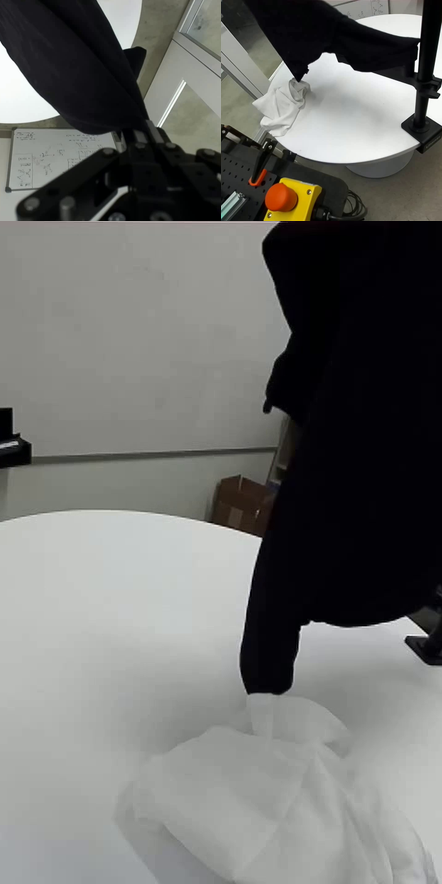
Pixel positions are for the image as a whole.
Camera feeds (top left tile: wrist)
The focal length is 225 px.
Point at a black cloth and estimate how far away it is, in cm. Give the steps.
Position in the image: (75, 67)
Opposite edges: (28, 81), (111, 28)
Apparent size = √((111 - 28)² + (81 - 28)²) = 98 px
Actual size ≈ 7.6 cm
Depth = focal length × actual size / apparent size = 225 × 7.6 / 98 = 17.4 cm
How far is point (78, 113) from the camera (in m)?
0.167
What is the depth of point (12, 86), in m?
0.857
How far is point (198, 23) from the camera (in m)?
1.577
